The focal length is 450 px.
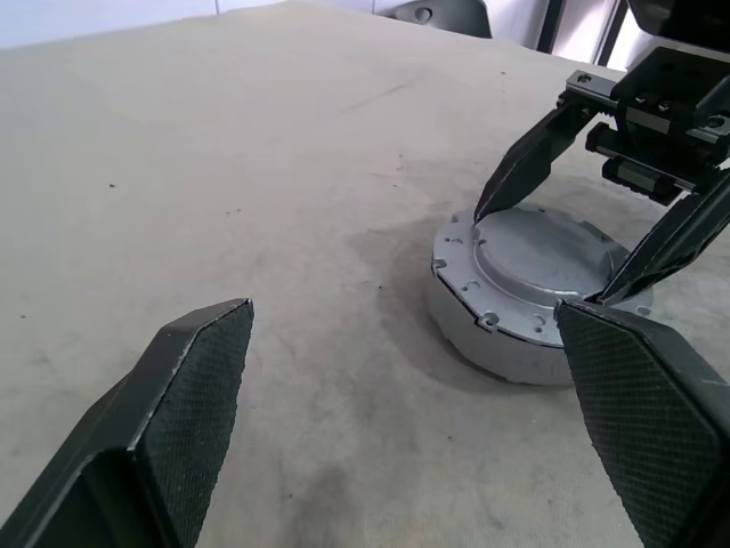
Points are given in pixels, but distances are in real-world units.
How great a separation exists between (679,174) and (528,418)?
0.116m

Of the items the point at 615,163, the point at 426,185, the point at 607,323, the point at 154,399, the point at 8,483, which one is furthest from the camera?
the point at 426,185

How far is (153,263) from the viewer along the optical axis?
21.9 centimetres

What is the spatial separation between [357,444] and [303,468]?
0.020 m

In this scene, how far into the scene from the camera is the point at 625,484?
7.5 centimetres

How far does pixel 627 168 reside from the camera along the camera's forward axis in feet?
0.654

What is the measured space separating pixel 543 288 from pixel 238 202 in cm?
17.6

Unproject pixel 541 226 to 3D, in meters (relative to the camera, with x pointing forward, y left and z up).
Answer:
(0.204, -0.081, 0.023)

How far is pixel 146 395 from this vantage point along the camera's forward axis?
0.061m

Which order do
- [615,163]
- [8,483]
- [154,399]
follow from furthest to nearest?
1. [615,163]
2. [8,483]
3. [154,399]

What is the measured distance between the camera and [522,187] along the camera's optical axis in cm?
21.6

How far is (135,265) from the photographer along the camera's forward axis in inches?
8.52

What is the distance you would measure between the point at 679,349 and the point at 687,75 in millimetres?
154

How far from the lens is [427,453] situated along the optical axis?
0.511ft

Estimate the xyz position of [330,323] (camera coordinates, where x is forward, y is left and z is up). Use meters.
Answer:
(0.198, 0.015, -0.021)

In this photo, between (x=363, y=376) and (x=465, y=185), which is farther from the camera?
(x=465, y=185)

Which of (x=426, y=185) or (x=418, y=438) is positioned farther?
(x=426, y=185)

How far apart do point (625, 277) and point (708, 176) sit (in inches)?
2.09

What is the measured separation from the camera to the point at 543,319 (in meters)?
0.167

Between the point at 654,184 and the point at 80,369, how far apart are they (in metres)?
0.249

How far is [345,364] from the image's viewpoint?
181 mm

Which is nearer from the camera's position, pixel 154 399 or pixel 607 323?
pixel 154 399

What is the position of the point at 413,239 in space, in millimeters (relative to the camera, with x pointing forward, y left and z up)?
(248, -27, 21)
